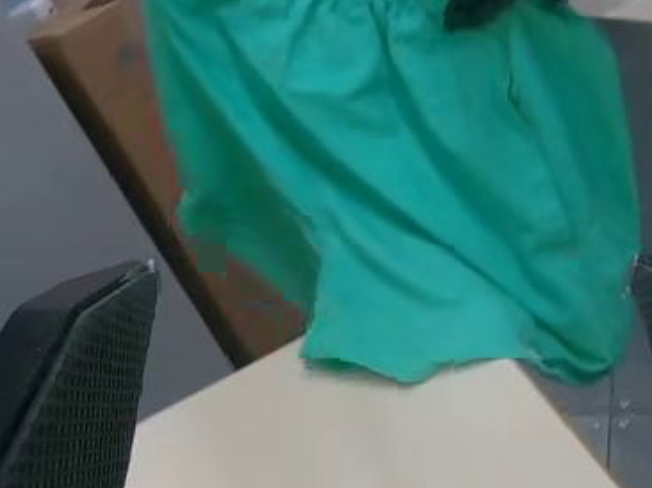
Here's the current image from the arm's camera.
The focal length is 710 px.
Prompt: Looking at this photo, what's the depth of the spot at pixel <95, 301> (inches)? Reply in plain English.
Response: The camera is 3.3 inches from the spot at pixel <95, 301>.

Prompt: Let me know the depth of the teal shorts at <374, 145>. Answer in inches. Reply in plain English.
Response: About 19.3 inches from the camera.

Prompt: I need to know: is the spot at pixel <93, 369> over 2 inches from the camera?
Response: yep

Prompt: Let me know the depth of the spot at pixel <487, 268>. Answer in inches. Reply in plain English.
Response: 19.0 inches or so.

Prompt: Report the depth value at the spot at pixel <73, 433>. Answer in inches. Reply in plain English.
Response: Somewhere near 2.9 inches.

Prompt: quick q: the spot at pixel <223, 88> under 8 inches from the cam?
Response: nope

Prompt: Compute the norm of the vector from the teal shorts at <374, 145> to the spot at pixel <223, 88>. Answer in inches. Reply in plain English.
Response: 4.5 inches

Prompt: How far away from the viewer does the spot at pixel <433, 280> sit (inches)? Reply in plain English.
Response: 18.4 inches.

